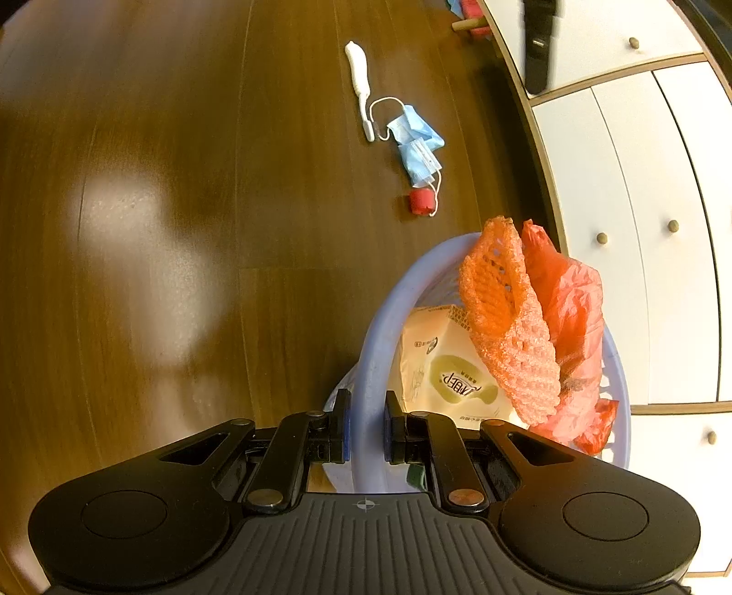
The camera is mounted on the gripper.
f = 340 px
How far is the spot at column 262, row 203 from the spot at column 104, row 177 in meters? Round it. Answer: Around 0.15 meters, point to point.
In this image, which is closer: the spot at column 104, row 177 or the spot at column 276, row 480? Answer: The spot at column 276, row 480 is nearer the lens.
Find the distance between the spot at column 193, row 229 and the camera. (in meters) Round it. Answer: Approximately 0.26 meters.
